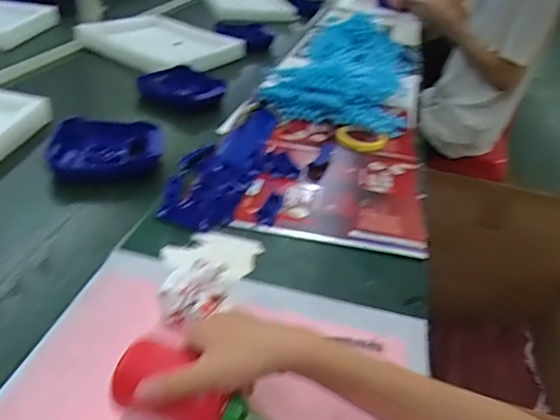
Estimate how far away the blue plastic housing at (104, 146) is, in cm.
80.9
